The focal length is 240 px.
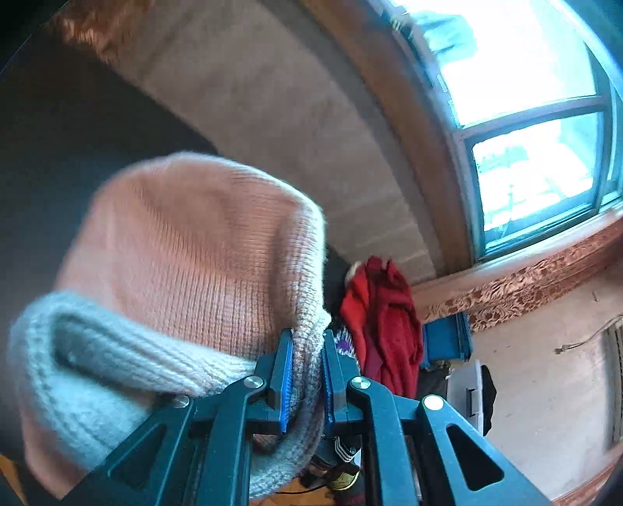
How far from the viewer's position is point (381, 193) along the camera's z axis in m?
0.628

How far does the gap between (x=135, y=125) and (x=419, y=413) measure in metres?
0.441

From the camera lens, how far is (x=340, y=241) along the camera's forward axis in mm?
788

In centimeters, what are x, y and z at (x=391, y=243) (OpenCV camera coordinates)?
(28.8, -8.7, 79.4)

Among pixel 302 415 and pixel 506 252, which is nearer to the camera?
pixel 302 415

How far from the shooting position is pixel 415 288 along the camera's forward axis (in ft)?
3.250

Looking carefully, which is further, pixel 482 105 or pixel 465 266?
pixel 465 266

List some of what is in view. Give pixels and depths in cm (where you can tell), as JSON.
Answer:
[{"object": "red cloth", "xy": [383, 318], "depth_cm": 53.1}, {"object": "pink knit garment", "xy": [187, 248]}, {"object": "window", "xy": [533, 117]}]

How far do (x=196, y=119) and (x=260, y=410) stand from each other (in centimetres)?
59.8

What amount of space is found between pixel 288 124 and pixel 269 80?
0.117 metres

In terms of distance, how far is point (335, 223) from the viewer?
2.388 ft

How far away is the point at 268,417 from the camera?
66 mm

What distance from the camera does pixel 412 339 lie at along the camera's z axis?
1.834ft

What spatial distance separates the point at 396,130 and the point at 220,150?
42.6 cm

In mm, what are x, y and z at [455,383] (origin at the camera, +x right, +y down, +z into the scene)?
(660, 515, 841)

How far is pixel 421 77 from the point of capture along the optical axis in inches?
13.81

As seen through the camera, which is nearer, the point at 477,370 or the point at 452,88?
the point at 452,88

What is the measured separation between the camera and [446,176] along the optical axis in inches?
22.11
